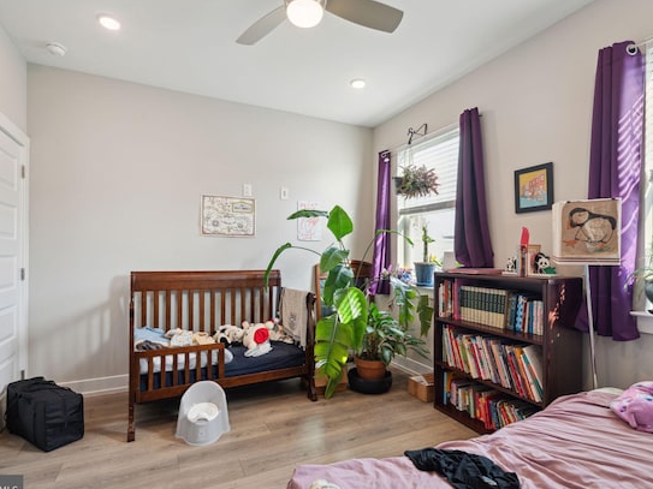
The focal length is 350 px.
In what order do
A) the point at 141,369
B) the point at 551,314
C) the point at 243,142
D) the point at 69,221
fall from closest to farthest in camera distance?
the point at 551,314, the point at 141,369, the point at 69,221, the point at 243,142

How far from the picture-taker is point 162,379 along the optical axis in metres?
2.41

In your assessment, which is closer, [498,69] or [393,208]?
[498,69]

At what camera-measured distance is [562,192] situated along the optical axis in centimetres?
221

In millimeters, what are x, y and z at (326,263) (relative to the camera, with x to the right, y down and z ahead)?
(-1, 156, 2808)

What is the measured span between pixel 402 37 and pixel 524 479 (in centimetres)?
254

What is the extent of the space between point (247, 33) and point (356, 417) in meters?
2.62

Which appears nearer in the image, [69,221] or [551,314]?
[551,314]

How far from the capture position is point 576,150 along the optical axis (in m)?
2.14

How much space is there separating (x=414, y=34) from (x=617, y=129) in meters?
1.35

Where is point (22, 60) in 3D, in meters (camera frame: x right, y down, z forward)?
(-2.32, -1.40, 2.65)

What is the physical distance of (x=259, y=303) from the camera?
3422 mm

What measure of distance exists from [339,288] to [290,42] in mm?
1884

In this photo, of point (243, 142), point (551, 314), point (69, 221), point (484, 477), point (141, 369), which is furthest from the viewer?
point (243, 142)

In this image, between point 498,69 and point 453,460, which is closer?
point 453,460

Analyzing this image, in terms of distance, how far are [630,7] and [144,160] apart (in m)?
3.52

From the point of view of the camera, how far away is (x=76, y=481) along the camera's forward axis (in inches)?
71.2

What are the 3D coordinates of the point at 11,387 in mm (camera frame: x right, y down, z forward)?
(-2113, 960, 2319)

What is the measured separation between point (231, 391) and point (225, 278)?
998 millimetres

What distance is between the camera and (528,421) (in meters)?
1.54

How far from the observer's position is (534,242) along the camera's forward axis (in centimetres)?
238

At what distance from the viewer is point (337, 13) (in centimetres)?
180

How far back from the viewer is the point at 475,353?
2.36 metres
